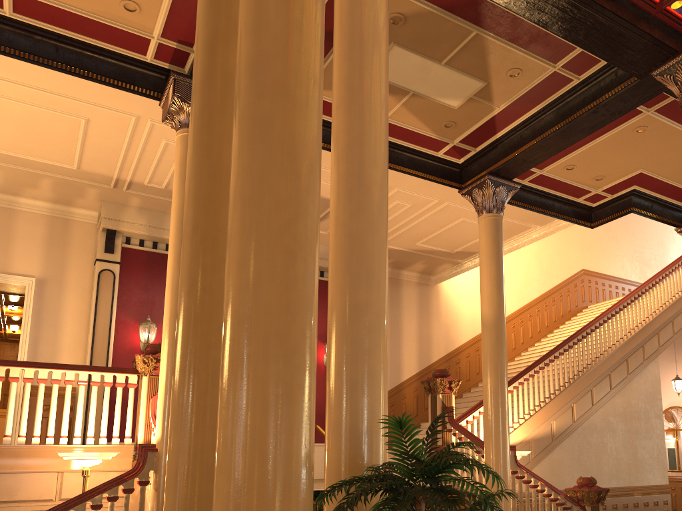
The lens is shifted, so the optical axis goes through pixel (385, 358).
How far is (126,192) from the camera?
9.60 m

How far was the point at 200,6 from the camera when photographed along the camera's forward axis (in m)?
3.08

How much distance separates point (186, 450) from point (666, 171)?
28.6ft

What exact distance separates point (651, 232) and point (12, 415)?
1911cm

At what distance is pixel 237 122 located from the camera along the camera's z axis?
221 cm

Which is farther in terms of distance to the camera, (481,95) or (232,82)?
(481,95)

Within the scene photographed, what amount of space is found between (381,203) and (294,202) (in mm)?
1329

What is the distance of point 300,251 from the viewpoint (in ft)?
6.92

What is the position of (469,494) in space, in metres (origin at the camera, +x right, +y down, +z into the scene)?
(0.35, 0.55, 2.36)

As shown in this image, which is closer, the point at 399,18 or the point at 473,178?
the point at 399,18

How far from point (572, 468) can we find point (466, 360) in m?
4.62

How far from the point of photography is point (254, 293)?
6.67 feet

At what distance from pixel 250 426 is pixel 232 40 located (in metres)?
2.19

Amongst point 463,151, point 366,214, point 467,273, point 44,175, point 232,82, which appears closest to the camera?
point 232,82

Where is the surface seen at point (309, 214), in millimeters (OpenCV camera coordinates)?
(-297, -539, 2166)

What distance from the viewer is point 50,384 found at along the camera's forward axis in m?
9.62

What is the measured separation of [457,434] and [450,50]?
5120 mm

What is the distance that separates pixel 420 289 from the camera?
45.9 feet

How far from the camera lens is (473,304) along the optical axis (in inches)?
584

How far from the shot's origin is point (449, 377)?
9004 millimetres

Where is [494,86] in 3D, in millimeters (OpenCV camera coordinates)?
(1218, -3192, 6778)

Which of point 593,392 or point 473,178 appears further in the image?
point 593,392

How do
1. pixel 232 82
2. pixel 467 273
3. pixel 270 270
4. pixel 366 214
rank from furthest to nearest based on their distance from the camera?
pixel 467 273 → pixel 366 214 → pixel 232 82 → pixel 270 270
